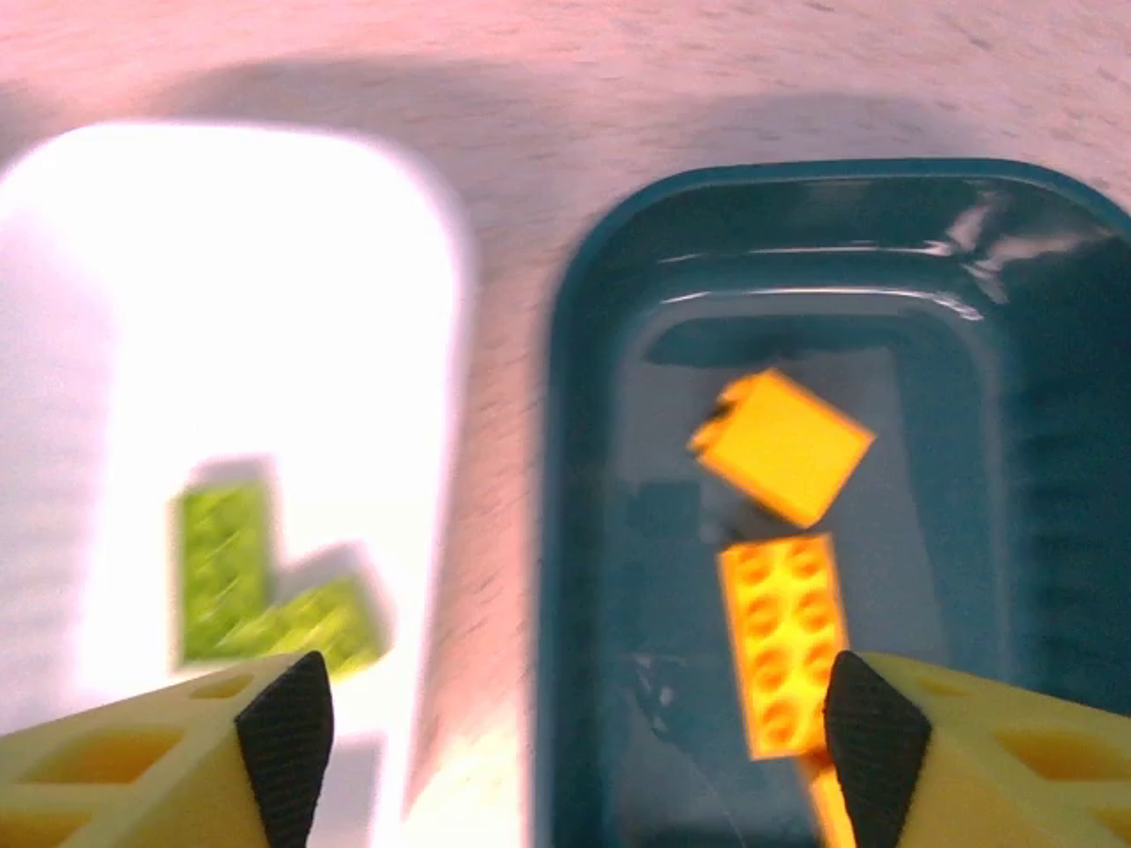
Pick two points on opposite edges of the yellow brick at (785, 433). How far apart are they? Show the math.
True size ≈ 3.5 cm
Edge pixels: (747, 492), (811, 395)
Size in the image = sqrt((811 - 747)^2 + (492 - 395)^2) = 116 px
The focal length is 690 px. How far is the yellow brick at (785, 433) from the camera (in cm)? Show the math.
Depth = focal length * true size / size in the image = 690 * 3.5 / 116 = 20.8 cm
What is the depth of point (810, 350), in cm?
24.1
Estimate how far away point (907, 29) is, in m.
0.253
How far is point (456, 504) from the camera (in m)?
0.252
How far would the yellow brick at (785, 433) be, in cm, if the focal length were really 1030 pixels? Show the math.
Depth = focal length * true size / size in the image = 1030 * 3.5 / 116 = 31.1 cm
